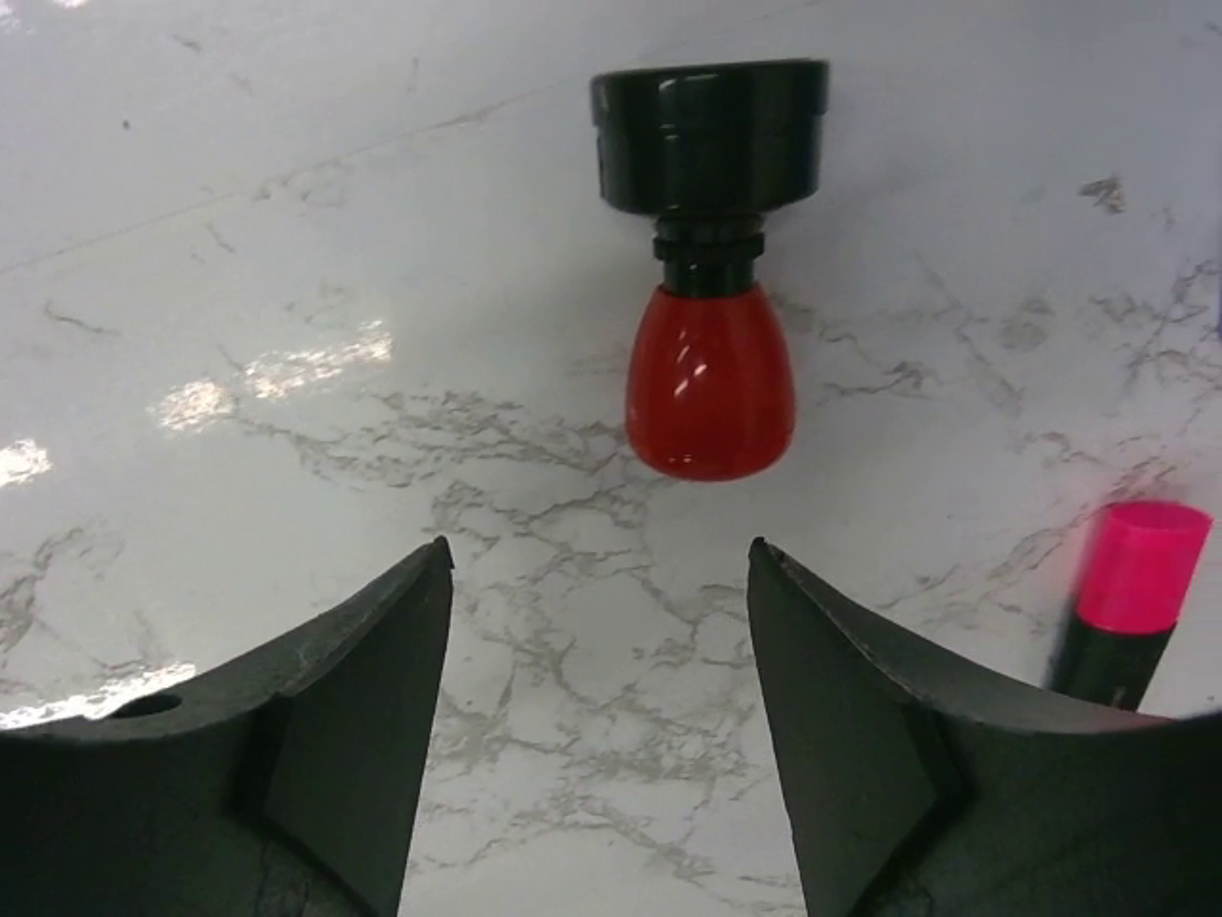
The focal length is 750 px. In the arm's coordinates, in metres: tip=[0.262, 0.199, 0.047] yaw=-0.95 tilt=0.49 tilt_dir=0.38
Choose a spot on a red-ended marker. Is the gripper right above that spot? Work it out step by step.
Red-ended marker: at (1148, 545)
Going straight down, the gripper lands at: (580, 488)
Offset right in the picture ~ 0.144 m
Offset up in the picture ~ -0.018 m
Picture right, in the arm's axes = (cos(yaw), sin(yaw)) = (cos(-0.95), sin(-0.95)) = (0.582, -0.813)
Picture up, in the arm's axes = (-sin(yaw), cos(yaw)) = (0.813, 0.582)
Move = offset right * picture right + offset up * picture up = 0.144 * (0.582, -0.813) + (-0.018) * (0.813, 0.582) = (0.069, -0.128) m
New position = tip + move = (0.262, 0.199) + (0.069, -0.128) = (0.331, 0.071) m
Distance to move = sqrt(0.069**2 + (-0.128)**2) = 0.145 m
Lined up (within 0.02 m)? 0.145 >= 0.02, so no
